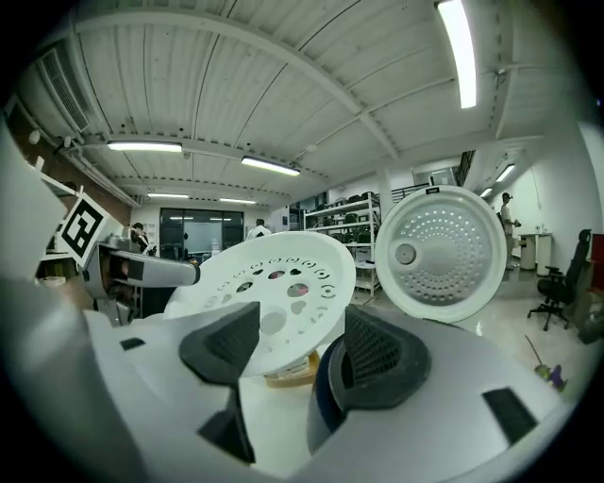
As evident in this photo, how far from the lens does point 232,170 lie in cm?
303.6

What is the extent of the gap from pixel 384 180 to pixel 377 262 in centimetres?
304.7

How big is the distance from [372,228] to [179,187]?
4.88 metres

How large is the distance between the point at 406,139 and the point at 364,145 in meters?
0.79

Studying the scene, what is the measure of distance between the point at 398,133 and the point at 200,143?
3.35 meters

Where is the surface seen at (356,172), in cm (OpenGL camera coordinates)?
(131.9, 153.4, -310.0)

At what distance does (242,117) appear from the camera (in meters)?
1.57

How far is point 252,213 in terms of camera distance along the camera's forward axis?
5.46 meters

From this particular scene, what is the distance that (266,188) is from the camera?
4358 mm

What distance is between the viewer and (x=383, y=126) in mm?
1731

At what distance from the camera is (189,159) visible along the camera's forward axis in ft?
7.51

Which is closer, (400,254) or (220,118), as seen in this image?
(400,254)

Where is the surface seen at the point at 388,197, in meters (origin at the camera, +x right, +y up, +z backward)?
(1.781, 0.792, -2.582)

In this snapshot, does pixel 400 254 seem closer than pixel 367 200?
Yes

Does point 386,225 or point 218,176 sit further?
point 218,176

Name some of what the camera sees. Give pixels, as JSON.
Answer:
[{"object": "tray", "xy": [275, 288]}]

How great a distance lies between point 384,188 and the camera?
103.37 inches

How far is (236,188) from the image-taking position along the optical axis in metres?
4.10
